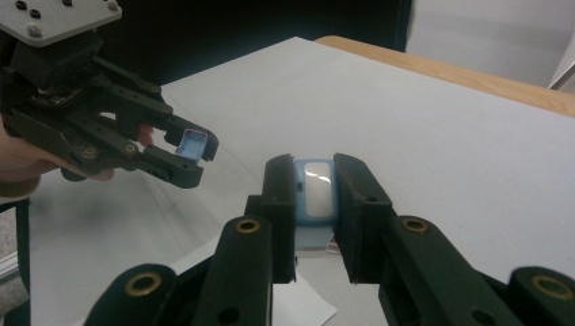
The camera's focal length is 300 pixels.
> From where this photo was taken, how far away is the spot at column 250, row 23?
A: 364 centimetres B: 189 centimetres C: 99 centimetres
C
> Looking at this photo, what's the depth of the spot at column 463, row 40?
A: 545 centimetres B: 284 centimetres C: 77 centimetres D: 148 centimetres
D
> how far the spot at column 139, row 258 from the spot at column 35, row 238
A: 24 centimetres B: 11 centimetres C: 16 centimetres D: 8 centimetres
B
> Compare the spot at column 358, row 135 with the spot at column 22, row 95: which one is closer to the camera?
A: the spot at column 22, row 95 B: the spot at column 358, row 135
A
